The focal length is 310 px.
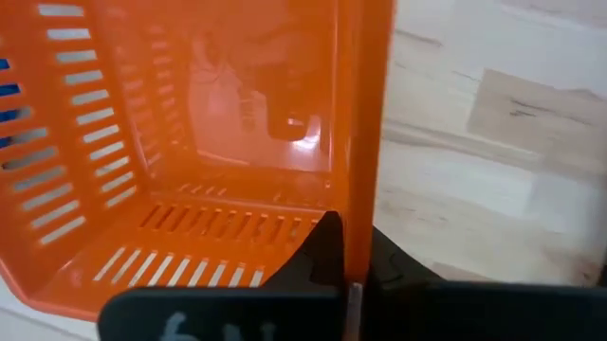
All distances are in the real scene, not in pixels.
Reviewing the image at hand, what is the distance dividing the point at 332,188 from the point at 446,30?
14.2 centimetres

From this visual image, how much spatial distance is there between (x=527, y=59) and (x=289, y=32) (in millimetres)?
173

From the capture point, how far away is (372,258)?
71 mm

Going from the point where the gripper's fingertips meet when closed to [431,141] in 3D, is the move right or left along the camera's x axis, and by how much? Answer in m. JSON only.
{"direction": "right", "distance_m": 0.079}

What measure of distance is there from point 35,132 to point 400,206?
213 millimetres

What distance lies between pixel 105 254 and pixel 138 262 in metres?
0.020

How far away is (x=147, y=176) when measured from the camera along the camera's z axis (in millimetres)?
203

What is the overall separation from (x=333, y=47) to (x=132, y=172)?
14.5cm

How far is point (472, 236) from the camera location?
0.716 feet

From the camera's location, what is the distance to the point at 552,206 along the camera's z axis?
8.52 inches

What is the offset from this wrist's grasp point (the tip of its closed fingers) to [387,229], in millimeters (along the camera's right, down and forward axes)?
(47, 23, 111)

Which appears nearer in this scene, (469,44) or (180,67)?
(180,67)

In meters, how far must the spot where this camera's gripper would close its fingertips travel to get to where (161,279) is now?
0.094

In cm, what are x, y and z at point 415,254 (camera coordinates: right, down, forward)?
(7.8, 5.9, 21.9)

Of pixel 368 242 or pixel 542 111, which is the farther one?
pixel 542 111

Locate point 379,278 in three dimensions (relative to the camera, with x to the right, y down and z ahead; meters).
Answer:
(0.015, 0.021, 0.062)

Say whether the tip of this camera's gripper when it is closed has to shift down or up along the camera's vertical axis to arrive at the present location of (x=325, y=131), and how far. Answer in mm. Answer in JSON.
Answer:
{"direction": "up", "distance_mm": 43}

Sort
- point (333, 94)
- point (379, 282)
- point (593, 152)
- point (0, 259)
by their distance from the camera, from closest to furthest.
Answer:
point (379, 282)
point (0, 259)
point (333, 94)
point (593, 152)

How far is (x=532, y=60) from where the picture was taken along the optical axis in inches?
8.59

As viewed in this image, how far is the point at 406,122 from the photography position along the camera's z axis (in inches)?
8.67

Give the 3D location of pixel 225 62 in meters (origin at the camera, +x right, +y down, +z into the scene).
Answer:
(-0.048, -0.065, 0.182)

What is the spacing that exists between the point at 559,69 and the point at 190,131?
0.259 metres

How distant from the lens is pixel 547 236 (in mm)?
216

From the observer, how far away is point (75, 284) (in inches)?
5.63

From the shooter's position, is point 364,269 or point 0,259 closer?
point 364,269

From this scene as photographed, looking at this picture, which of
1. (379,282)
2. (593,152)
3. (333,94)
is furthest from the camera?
(593,152)

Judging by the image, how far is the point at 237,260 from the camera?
0.158 metres
